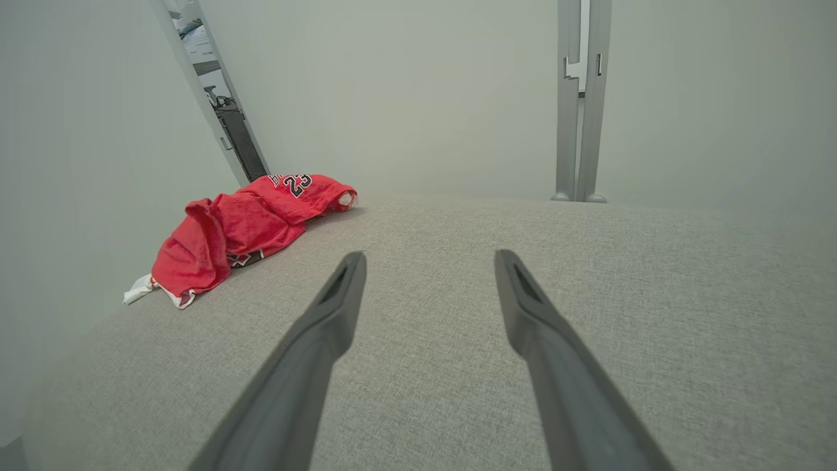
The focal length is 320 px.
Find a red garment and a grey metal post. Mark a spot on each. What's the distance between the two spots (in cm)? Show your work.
Red garment: at (237, 227), depth ≈ 38.7 cm
Grey metal post: at (588, 165), depth ≈ 62.9 cm
Difference in the image plane ≈ 56.8 cm
Depth difference = 62.9 - 38.7 = 24.2 cm
Distance = √(difference in the image plane² + depth difference²) = √(56.8² + 24.2²) = 61.7 cm
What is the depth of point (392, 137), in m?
0.817
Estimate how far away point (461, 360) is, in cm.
22.3
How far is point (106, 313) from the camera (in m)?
0.689
